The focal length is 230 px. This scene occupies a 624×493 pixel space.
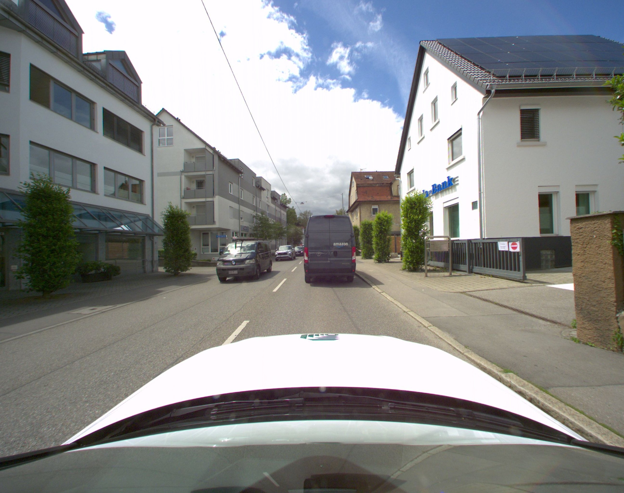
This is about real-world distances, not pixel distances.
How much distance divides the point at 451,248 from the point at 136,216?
57.7 feet

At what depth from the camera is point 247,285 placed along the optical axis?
9519mm

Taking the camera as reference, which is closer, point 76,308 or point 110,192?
point 76,308

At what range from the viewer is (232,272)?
10.7 metres

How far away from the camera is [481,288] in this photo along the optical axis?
711cm

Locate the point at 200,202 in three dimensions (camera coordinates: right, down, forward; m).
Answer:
(-12.68, -4.62, 25.55)

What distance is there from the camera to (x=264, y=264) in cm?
1243

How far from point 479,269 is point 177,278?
14.1 meters

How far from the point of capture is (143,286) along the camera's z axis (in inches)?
386

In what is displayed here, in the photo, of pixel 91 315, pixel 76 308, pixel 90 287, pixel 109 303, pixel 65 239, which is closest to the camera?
pixel 91 315

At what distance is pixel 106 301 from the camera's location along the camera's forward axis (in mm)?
7182

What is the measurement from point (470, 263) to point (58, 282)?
14.9 m

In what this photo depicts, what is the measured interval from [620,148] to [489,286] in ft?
17.1

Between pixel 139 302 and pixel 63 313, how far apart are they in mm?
1583

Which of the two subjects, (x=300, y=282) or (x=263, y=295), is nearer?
(x=263, y=295)

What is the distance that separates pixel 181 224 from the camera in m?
13.5

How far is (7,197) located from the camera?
9252mm

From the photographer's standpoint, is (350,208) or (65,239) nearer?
(65,239)

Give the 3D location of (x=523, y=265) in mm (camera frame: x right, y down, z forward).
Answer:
(6487, 624, 7307)

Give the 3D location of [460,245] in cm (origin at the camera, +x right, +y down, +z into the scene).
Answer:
(653, 0, 1055)

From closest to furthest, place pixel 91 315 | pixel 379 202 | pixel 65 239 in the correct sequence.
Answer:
pixel 91 315, pixel 65 239, pixel 379 202

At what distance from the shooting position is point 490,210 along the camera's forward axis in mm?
9327

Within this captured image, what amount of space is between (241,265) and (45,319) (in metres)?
6.03
